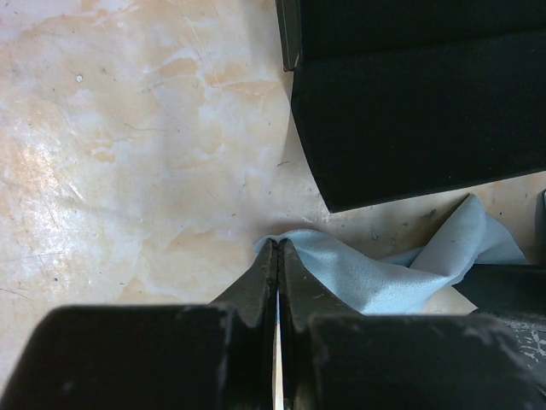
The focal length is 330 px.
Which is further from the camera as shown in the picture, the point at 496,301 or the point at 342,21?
the point at 496,301

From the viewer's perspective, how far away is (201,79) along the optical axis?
13.0cm

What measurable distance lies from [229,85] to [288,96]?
0.080ft

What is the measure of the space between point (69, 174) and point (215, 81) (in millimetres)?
68

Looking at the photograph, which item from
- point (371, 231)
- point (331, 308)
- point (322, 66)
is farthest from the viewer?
point (371, 231)

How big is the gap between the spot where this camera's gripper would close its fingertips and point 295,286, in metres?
0.056

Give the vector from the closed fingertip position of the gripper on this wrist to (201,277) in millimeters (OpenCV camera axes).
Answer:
(-35, 13, 1)

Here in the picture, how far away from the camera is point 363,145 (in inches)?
5.17

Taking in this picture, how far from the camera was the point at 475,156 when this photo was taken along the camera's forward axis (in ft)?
0.424

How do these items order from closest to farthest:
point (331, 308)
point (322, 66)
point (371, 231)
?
1. point (331, 308)
2. point (322, 66)
3. point (371, 231)

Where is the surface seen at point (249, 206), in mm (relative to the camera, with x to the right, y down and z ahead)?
(-12, 0, 146)

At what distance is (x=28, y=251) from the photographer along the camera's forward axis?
0.133 m

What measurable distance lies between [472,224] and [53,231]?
18.7cm

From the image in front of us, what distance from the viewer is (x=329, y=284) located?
0.506 ft

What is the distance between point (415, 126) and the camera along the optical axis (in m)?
0.135

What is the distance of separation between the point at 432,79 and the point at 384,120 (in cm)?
2.8

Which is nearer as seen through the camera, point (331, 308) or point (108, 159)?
point (331, 308)

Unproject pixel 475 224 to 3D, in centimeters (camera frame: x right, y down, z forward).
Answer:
(9.6, 0.9, 16.0)

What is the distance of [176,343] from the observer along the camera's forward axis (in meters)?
0.032

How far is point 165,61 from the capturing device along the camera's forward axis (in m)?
0.126

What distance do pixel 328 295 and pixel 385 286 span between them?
0.235ft

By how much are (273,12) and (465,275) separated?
0.497 ft

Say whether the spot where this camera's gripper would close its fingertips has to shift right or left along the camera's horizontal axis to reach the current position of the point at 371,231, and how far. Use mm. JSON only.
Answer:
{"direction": "right", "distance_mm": 45}

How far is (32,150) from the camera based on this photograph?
12.4 cm

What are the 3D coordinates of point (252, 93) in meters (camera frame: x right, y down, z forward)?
(-0.010, -0.045, 0.135)

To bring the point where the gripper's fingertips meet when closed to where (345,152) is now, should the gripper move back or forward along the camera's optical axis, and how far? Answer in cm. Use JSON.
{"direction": "back", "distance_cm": 1.9}

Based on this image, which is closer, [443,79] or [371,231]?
[443,79]
